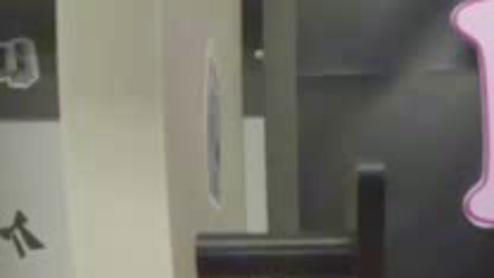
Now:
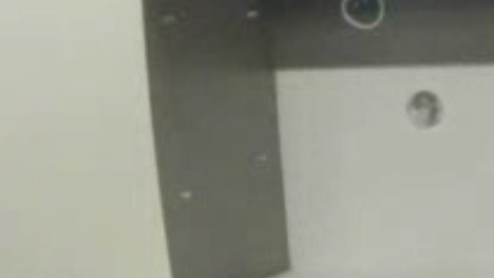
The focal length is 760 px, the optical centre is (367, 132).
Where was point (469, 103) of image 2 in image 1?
out of view
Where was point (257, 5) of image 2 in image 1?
out of view
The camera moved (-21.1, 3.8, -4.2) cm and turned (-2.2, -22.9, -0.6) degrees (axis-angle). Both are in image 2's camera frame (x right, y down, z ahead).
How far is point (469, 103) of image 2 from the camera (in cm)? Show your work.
Same point in image 1: out of view, so can't triangulate
Depth by eye ~ 80.2 cm
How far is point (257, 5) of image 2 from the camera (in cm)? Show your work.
Same point in image 1: out of view, so can't triangulate
Depth by eye ~ 79.5 cm
